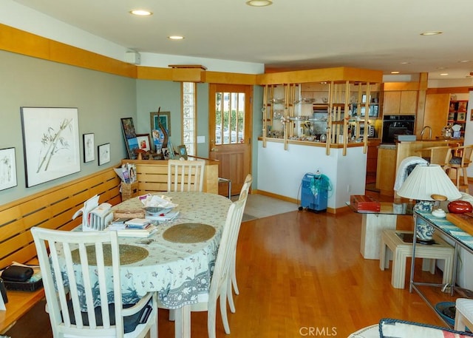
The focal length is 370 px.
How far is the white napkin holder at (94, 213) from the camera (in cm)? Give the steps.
Opposite edges: (107, 202), (83, 231)
Real span ≈ 25.2 cm
Span in pixels = √((107 - 83)² + (231 - 202)²) = 38 px
Depth = focal length · real span / span in pixels = 370 · 25.2 / 38 = 245.4 cm
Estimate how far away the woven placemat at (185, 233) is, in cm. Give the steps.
Opposite edges: (163, 233), (215, 233)
Real span ≈ 35.5 cm
Span in pixels = 215 - 163 = 52 px
Depth = focal length · real span / span in pixels = 370 · 35.5 / 52 = 252.6 cm
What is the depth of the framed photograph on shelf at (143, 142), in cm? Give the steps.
Opposite edges: (146, 133), (146, 151)
Real span ≈ 26.4 cm
Span in pixels = 151 - 133 = 18 px
Depth = focal length · real span / span in pixels = 370 · 26.4 / 18 = 542.7 cm
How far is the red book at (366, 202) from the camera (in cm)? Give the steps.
Opposite edges: (349, 203), (380, 204)
Real span ≈ 32.7 cm
Span in pixels = √((380 - 349)² + (204 - 203)²) = 31 px
Depth = focal length · real span / span in pixels = 370 · 32.7 / 31 = 390.3 cm
